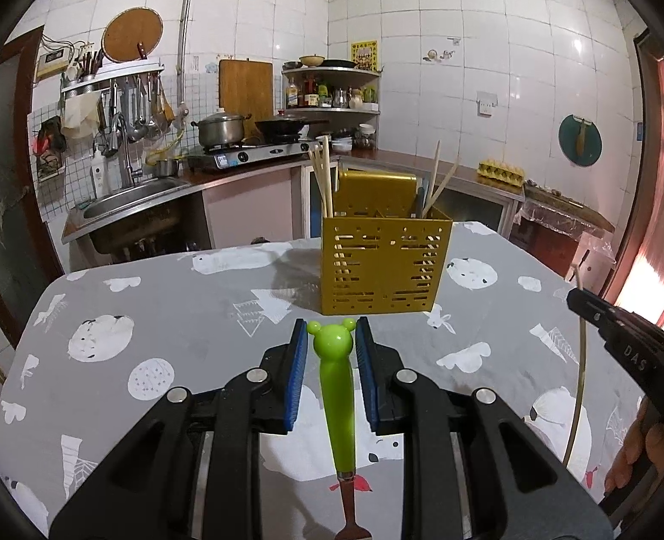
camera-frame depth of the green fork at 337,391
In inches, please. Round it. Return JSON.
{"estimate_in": 4}
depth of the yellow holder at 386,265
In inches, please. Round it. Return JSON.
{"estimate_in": 12}
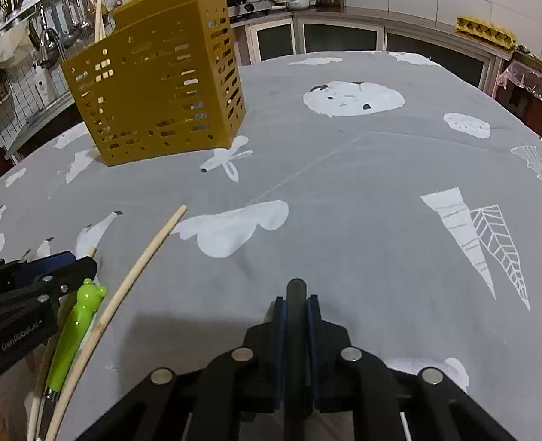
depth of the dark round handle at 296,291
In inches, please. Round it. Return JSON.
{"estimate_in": 5}
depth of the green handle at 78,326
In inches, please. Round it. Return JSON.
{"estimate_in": 5}
